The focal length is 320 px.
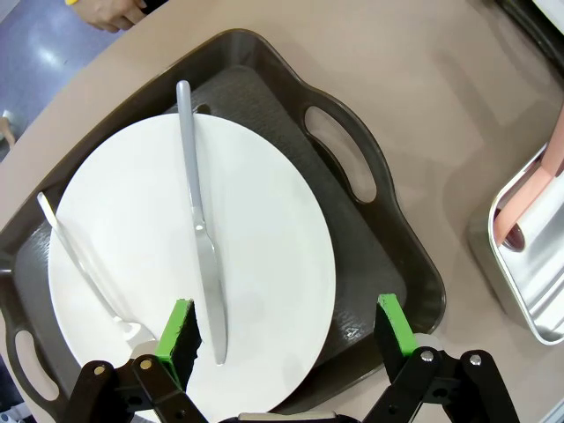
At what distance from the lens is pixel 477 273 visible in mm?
222

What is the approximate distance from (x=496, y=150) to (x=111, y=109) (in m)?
0.361

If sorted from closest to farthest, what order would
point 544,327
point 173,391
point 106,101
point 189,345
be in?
1. point 173,391
2. point 189,345
3. point 544,327
4. point 106,101

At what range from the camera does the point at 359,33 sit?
10.03 inches

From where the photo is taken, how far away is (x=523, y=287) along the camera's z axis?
21.3 cm

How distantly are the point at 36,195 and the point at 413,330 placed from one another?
35.1cm

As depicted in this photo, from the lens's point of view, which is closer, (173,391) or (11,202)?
(173,391)

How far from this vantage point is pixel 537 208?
0.177 m

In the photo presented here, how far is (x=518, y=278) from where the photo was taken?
215 millimetres

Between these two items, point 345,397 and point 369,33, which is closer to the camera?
point 345,397

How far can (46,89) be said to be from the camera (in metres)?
1.297

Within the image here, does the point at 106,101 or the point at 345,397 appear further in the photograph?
the point at 106,101

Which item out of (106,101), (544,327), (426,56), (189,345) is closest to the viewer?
(189,345)

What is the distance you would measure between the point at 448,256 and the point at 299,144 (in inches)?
5.84

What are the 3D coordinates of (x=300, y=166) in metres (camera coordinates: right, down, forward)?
(0.015, -0.039, 0.247)

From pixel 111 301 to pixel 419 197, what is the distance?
0.888 ft

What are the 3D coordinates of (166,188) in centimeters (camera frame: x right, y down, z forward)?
(-9.2, -2.3, 24.5)

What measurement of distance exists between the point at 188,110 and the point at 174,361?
193 mm

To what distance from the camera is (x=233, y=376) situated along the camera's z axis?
22.1 cm

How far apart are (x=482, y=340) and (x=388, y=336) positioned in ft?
0.555

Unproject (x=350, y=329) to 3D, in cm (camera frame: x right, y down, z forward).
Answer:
(5.2, 8.5, 22.8)

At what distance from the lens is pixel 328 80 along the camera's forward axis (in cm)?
25.3

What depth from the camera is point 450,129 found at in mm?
237
